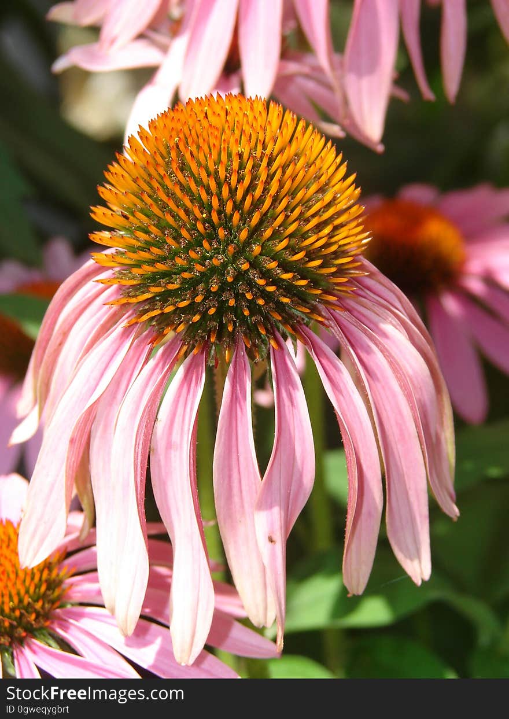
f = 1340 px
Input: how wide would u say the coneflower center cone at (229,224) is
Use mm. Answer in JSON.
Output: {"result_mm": 36}
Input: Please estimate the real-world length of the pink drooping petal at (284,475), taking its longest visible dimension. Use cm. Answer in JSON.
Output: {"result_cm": 3.9}
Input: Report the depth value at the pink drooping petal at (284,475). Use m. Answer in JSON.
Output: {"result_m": 0.170}
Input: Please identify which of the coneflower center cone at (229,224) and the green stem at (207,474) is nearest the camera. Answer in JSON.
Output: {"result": "coneflower center cone"}
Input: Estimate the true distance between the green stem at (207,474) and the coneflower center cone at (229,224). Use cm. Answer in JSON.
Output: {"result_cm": 5.1}
